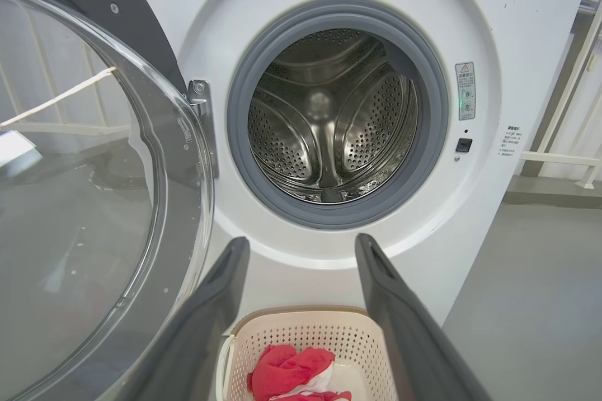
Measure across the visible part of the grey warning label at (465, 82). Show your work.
Physical size ≈ 7.8 cm
Opposite edges: (464, 63), (468, 119)
Apparent size = √((468 - 464)² + (119 - 63)²) = 56 px
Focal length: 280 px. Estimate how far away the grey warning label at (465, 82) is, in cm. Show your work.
Distance = focal length · physical size / apparent size = 280 · 7.8 / 56 = 39.0 cm
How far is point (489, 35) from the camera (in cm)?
33.5
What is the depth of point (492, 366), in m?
0.57
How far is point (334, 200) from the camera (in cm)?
50.1
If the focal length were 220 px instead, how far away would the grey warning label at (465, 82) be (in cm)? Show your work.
Distance = focal length · physical size / apparent size = 220 · 7.8 / 56 = 30.6 cm
